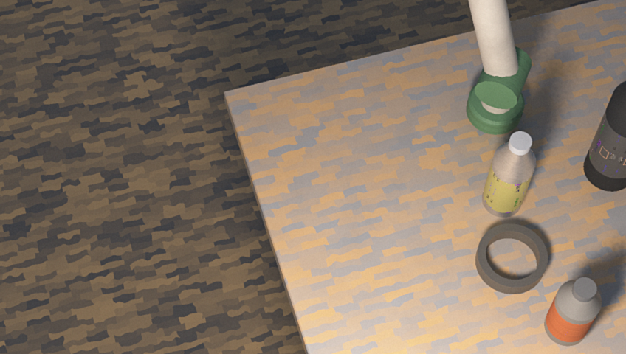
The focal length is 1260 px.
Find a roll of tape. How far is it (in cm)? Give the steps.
Pixel: (522, 237)
Opposite edges: (479, 243), (542, 274)
Span in pixels = √((542 - 479)² + (274 - 243)²) = 70 px
Actual span ≈ 9.8 cm
Depth = focal length · actual span / span in pixels = 1260 · 9.8 / 70 = 176.4 cm
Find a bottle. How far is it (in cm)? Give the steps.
Pixel: (573, 311)
Opposite edges: (553, 300), (594, 321)
Span in pixels = √((594 - 553)² + (321 - 300)²) = 46 px
Actual span ≈ 5.9 cm
Depth = focal length · actual span / span in pixels = 1260 · 5.9 / 46 = 161.6 cm
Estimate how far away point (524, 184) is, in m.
1.755
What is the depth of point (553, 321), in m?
1.709
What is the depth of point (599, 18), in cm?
201.2
